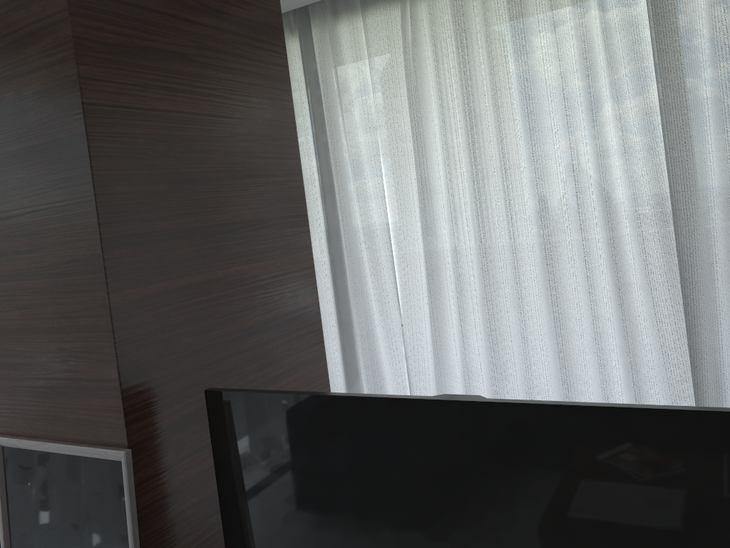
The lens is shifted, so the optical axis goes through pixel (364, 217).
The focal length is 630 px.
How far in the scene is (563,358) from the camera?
7.72 feet

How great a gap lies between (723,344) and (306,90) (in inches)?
77.3

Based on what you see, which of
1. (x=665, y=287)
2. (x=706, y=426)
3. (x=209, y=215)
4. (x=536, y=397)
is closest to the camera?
(x=706, y=426)

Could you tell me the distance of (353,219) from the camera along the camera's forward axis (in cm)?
281

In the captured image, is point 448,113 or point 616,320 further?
point 448,113

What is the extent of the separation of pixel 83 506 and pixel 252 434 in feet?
1.44

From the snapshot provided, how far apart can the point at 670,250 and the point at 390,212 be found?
109cm

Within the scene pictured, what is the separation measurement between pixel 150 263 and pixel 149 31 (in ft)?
1.86

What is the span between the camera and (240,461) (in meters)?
1.41

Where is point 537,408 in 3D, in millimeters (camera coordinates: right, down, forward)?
(295, 325, 1073)

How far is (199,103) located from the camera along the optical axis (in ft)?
5.47

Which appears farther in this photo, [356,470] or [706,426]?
[356,470]

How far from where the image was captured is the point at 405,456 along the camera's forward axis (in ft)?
3.95

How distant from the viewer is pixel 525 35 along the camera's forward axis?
2.34 meters

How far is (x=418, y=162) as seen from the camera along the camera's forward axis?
256 centimetres

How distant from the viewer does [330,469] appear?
129 cm

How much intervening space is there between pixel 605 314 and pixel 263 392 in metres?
1.47

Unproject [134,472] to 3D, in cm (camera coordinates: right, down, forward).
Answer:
(-50, 55, 137)

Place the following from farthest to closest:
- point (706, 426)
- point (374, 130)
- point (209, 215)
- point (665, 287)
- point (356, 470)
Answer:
point (374, 130), point (665, 287), point (209, 215), point (356, 470), point (706, 426)

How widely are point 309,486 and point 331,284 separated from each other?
5.31 feet

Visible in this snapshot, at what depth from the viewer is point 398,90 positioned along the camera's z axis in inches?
104

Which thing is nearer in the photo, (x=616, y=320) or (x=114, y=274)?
(x=114, y=274)

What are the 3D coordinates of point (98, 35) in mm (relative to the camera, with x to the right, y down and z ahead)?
(-598, -408, 1410)
